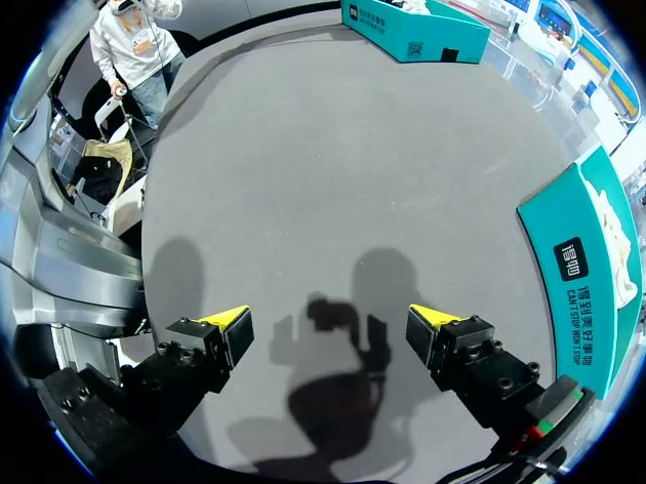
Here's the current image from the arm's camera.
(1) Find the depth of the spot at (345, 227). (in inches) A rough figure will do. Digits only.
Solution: 10
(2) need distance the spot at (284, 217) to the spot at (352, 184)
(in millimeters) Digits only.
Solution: 99
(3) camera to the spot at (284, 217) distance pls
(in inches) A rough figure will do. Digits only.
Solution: 11
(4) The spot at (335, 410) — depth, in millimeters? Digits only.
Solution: 204
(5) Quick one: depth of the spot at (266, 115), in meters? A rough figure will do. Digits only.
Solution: 0.34
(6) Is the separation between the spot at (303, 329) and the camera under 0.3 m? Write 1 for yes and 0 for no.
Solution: 1
